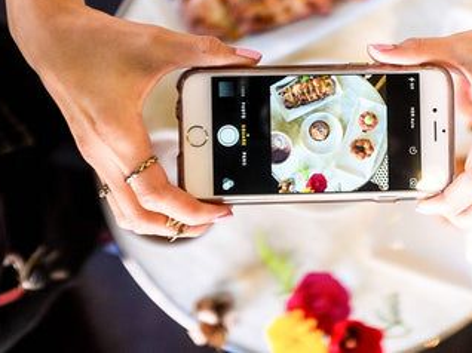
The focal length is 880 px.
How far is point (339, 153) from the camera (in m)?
0.49
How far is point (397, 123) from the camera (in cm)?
49.7
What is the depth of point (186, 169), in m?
0.49
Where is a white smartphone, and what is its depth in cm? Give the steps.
Position in the image: (316, 132)
Endpoints: (180, 135), (453, 129)
Span in pixels = √((453 - 180)² + (135 - 129)²) = 273 px
Actual span ≈ 15.3 cm
Distance from the camera = focal length · actual span / span in pixels = 880 · 15.3 / 273 = 49.3 cm
